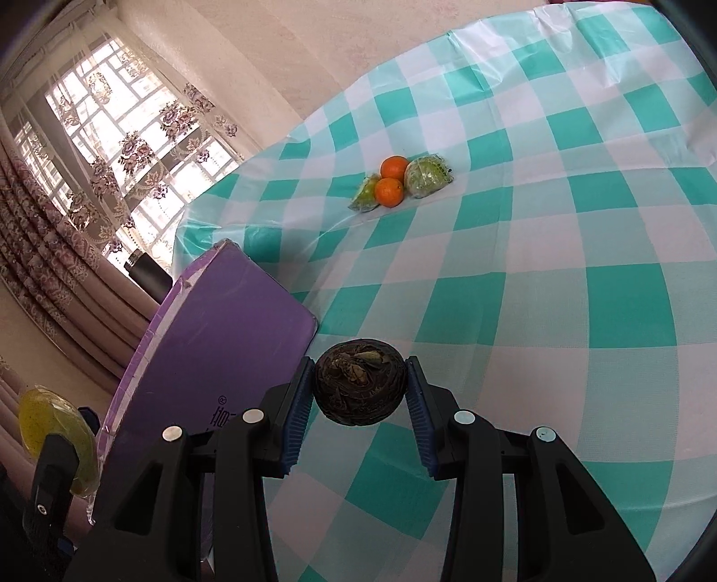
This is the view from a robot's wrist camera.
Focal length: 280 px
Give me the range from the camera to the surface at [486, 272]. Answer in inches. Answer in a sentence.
The surface at [486, 272] lies at roughly 7.3 in from the camera.

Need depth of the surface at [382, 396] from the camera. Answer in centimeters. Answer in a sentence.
Seen from the camera, the surface at [382, 396] lies at a depth of 10.4 cm.

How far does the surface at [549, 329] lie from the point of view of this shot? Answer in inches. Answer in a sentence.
In camera coordinates, the surface at [549, 329] has a depth of 5.0 in.

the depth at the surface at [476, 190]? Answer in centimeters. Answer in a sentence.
The camera is separated from the surface at [476, 190] by 25.7 cm.

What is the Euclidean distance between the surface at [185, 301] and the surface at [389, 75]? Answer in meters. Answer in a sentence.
Taking depth into account, the surface at [185, 301] and the surface at [389, 75] are 0.405 m apart.

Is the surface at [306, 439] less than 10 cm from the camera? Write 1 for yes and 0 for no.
0

